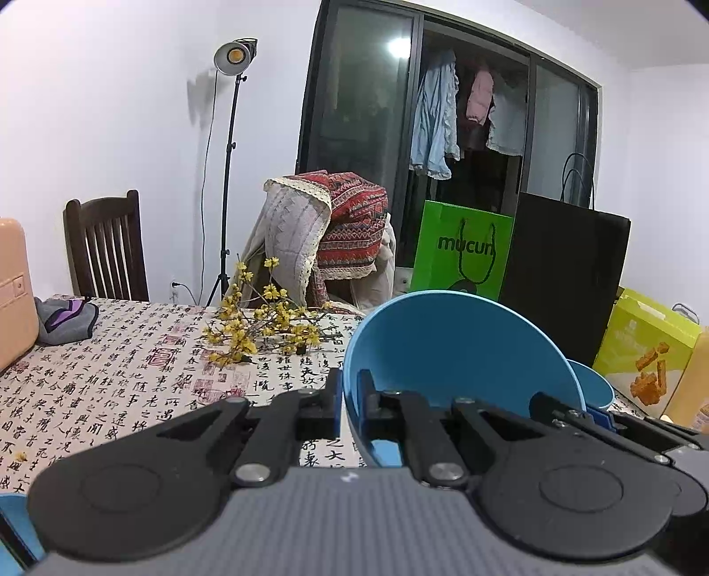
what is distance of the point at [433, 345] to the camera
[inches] About 9.0 in.
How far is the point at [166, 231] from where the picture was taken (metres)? About 1.465 m.
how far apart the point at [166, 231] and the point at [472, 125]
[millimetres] About 2597 mm.
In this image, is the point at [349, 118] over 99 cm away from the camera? Yes.
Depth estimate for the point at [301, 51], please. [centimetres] About 162.3 cm.
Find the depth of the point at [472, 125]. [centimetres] About 256.1 cm.
